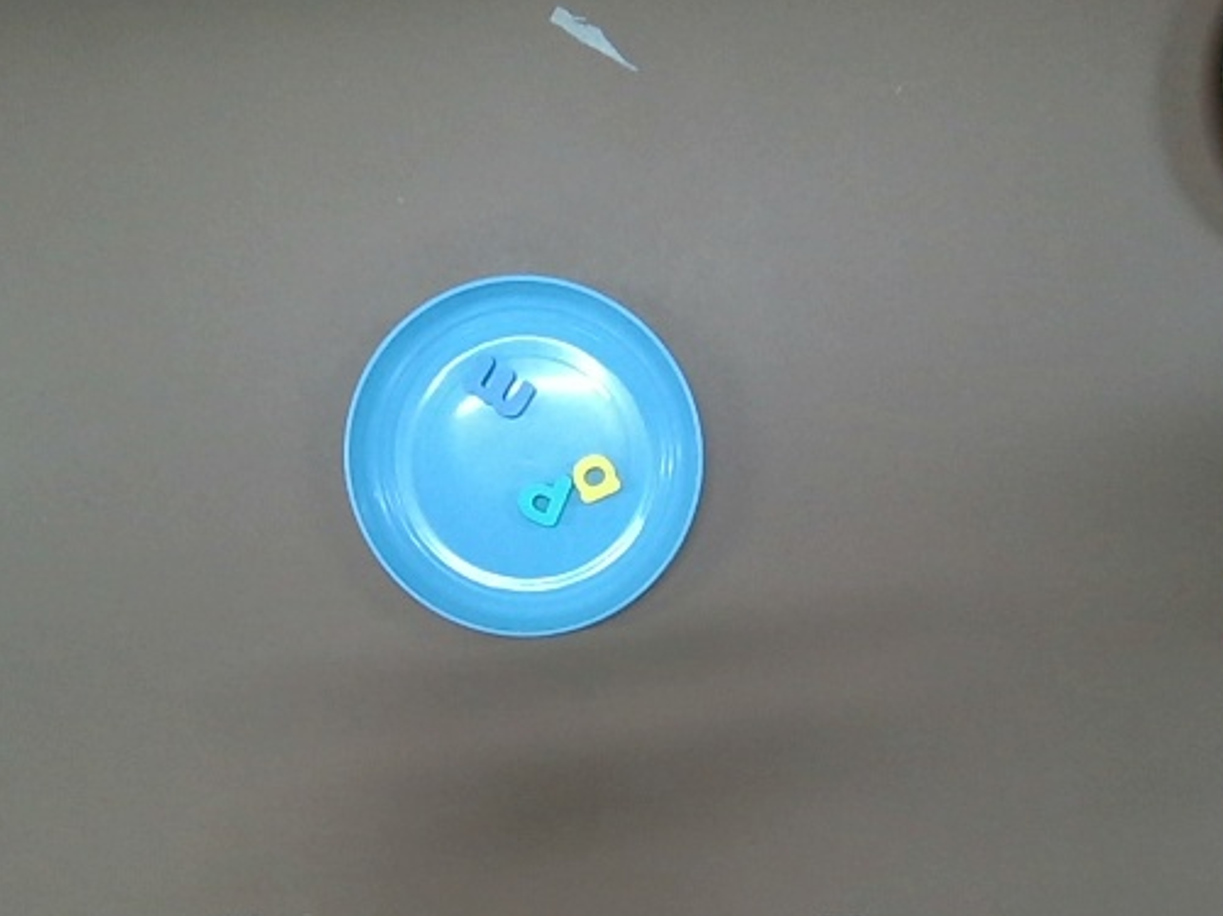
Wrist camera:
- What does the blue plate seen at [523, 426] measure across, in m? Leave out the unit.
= 0.20
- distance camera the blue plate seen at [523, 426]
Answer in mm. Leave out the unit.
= 540
